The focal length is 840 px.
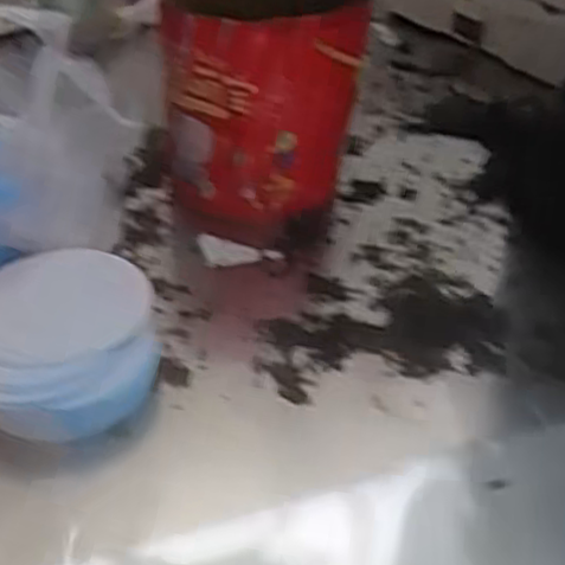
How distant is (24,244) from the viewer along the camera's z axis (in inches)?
25.26

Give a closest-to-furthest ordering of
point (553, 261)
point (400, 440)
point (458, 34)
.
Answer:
point (400, 440) → point (553, 261) → point (458, 34)

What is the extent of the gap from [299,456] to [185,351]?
0.405 feet

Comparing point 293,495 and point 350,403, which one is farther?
point 350,403

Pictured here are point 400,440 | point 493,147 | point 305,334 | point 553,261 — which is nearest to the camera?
point 400,440

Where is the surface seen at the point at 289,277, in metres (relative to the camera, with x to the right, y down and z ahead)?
(0.005, -0.003, 0.689)

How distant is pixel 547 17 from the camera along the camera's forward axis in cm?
94.7

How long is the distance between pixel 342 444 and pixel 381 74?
518mm

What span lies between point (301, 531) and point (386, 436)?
9.3 centimetres

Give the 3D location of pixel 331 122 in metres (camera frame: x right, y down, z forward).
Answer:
(0.038, -0.129, 0.698)

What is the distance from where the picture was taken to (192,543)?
20.04 inches

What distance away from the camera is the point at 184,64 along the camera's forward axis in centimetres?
66.7

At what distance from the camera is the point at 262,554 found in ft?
1.687

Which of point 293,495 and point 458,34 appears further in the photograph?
point 458,34

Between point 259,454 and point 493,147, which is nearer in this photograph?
point 259,454

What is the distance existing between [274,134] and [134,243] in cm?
14.9

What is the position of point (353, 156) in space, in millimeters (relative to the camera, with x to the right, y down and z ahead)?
(67, -119, 821)

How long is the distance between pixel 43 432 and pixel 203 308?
164 millimetres

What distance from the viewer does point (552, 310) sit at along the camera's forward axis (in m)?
0.683

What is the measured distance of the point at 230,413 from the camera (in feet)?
1.899

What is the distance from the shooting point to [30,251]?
644 millimetres

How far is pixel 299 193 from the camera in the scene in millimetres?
734

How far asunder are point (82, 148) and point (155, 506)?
26.7 centimetres
